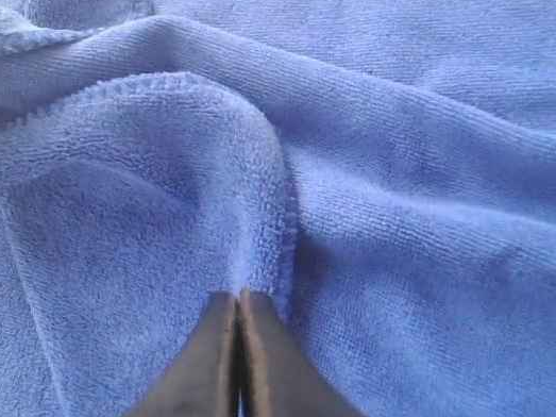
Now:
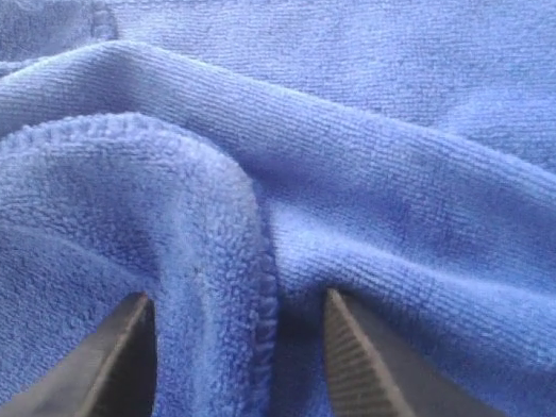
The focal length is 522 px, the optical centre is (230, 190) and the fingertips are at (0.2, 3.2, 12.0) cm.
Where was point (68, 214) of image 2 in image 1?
[134, 151]
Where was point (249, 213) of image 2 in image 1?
[275, 149]
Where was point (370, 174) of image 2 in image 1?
[365, 121]
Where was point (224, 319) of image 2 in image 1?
[258, 227]
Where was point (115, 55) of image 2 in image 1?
[162, 27]
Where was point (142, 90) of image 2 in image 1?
[183, 56]
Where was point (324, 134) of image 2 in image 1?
[331, 90]
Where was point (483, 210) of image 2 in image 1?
[449, 147]
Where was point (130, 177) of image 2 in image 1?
[181, 122]
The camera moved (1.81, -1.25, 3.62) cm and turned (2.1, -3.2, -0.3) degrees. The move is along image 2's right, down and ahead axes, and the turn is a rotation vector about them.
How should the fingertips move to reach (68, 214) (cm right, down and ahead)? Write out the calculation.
Match in image 1: (134, 151)
Lens distortion: small
Without the rotation = (134, 151) rotated by (-2.1, 3.2, 0.3) degrees = (164, 170)
Disparity in x = 164 - 68 = 96 px
Pixels from centre = 164 - 230 = -66 px
Depth = (focal length · move right - pixels from centre · move ahead) / disparity = (522 · 1.81 - (-66) · 3.62) / 96 = (944.82 - (-238.92)) / 96 = 1183.74 / 96 = 12.3 cm
Right of the camera = (x - centre x) · depth / focal length = (68 - 230) · 12.3 / 522 = -3.8 cm
Down from the camera = (y - centre y) · depth / focal length = (214 - 190) · 12.3 / 522 = 0.6 cm
From the fingertips = (right, down, depth) - fingertips = (-3.8, 0.6, 12.3) - (0.2, 3.2, 12.0) = (-4.0, -2.6, 0.3) cm
Between the fingers? no
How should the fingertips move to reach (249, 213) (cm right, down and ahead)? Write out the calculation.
Match in image 1: (275, 149)
Lens distortion: small
Without the rotation = (275, 149) rotated by (-2.1, 3.2, 0.3) degrees = (305, 168)
Disparity in x = 305 - 249 = 56 px
Pixels from centre = 305 - 230 = 75 px
Depth = (focal length · move right - pixels from centre · move ahead) / disparity = (522 · 1.81 - 75 · 3.62) / 56 = (944.82 - 271.5) / 56 = 673.32 / 56 = 12.0 cm
Right of the camera = (x - centre x) · depth / focal length = (249 - 230) · 12.0 / 522 = 0.4 cm
Down from the camera = (y - centre y) · depth / focal length = (213 - 190) · 12.0 / 522 = 0.5 cm
From the fingertips = (right, down, depth) - fingertips = (0.4, 0.5, 12.0) - (0.2, 3.2, 12.0) = (0.2, -2.7, 0.0) cm
Between the fingers? no
